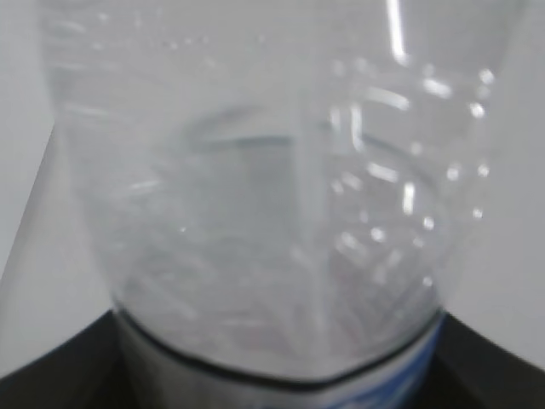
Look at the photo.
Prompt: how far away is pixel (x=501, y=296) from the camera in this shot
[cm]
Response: 29.9 centimetres.

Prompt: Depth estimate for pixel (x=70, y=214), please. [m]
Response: 0.457 metres.

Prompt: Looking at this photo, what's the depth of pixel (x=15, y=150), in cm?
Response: 47.5 centimetres.

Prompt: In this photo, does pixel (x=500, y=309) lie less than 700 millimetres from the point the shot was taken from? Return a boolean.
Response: True

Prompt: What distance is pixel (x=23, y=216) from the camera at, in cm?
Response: 46.3 centimetres.

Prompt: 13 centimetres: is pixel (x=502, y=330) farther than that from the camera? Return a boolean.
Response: True

